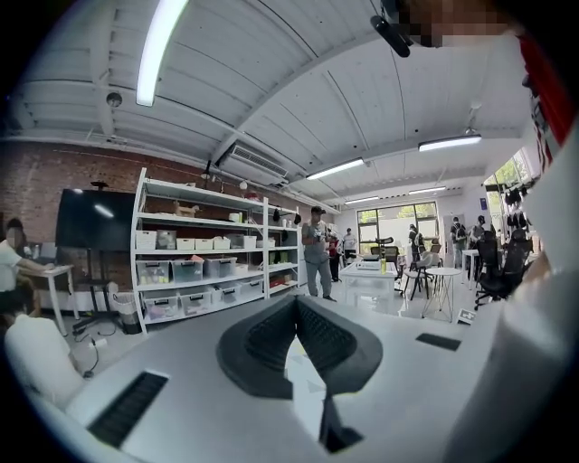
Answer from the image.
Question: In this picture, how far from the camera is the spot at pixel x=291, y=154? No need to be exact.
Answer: 2.5 m

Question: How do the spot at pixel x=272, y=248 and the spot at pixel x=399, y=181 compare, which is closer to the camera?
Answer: The spot at pixel x=272, y=248

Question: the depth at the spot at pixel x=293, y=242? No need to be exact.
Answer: 3.2 m

